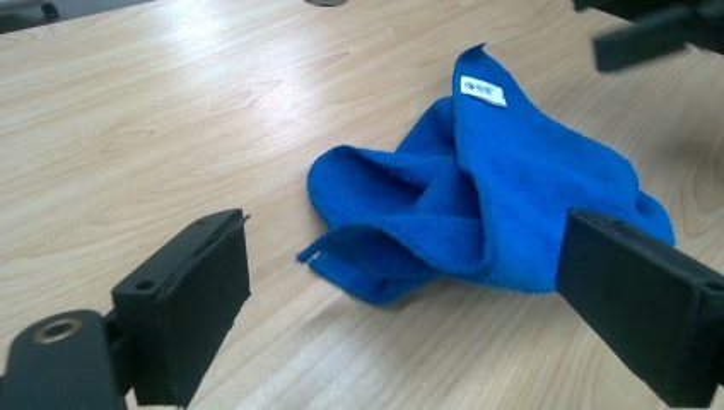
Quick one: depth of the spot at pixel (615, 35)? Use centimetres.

Estimated at 19.3 cm.

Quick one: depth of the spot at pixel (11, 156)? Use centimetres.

Estimated at 21.4 cm.

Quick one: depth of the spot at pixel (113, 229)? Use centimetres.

Estimated at 18.8 cm.

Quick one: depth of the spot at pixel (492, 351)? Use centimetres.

Estimated at 16.4 cm.

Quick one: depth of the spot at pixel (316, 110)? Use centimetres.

Estimated at 26.6 cm.

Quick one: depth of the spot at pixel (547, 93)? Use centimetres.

Estimated at 30.6 cm.

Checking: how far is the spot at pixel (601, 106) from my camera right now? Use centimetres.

The spot at pixel (601, 106) sits about 30.1 cm away.

